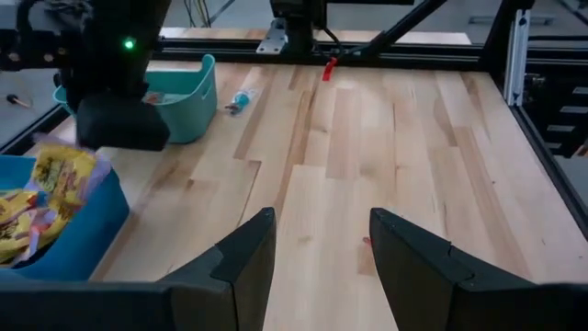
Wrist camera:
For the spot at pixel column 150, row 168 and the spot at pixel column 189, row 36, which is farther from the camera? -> Seen from the camera, of the spot at pixel column 150, row 168 and the spot at pixel column 189, row 36 the further one is the spot at pixel column 189, row 36.
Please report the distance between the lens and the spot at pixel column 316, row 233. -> The spot at pixel column 316, row 233 is at a depth of 0.322 m.
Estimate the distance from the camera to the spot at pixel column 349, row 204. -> The camera sees the spot at pixel column 349, row 204 at a depth of 0.348 m.
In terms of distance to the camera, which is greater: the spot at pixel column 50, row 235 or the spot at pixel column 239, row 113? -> Of the spot at pixel column 50, row 235 and the spot at pixel column 239, row 113, the more distant from the viewpoint is the spot at pixel column 239, row 113.
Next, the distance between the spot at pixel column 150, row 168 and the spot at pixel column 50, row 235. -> Going straight from the spot at pixel column 150, row 168 to the spot at pixel column 50, row 235 covers 0.141 m.
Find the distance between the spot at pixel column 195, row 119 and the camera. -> The z-distance from the camera to the spot at pixel column 195, row 119 is 0.414 m.
